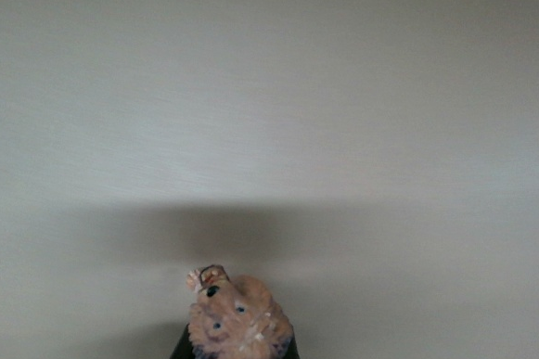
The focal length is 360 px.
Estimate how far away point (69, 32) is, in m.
0.169
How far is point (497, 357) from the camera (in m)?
0.210
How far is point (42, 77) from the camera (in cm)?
16.8
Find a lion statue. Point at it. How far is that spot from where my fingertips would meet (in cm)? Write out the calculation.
Where the fingertips would meet: pixel (238, 345), depth ≈ 16.4 cm
Lion statue: pixel (237, 328), depth ≈ 12.2 cm
Forward = object depth - fingertip depth = 12.2 - 16.4 = -4.2 cm
Right of the fingertips ≈ 0.3 cm
Down from the fingertips ≈ -2.2 cm
Total distance = sqrt(forward^2 + right^2 + down^2) = sqrt((-4.2)^2 + 0.3^2 + (-2.2)^2) = 4.8 cm
